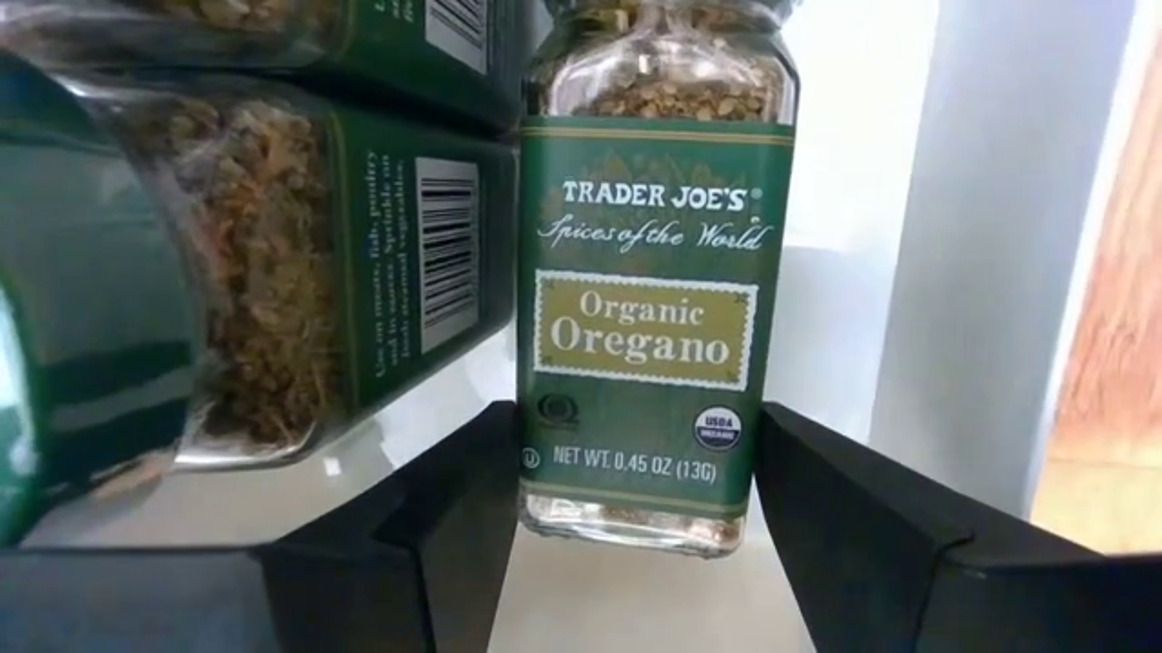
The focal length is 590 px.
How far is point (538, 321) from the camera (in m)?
0.089
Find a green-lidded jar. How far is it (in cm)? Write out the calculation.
Position in the image: (663, 78)
Edges: (520, 261), (775, 280)
Apparent size = sqrt((775 - 520)**2 + (280 - 261)**2) = 256 px
Real size ~ 3.7 cm
Depth = focal length * real size / apparent size = 590 * 3.7 / 256 = 8.5 cm
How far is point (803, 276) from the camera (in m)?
0.121
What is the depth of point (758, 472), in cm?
10.4
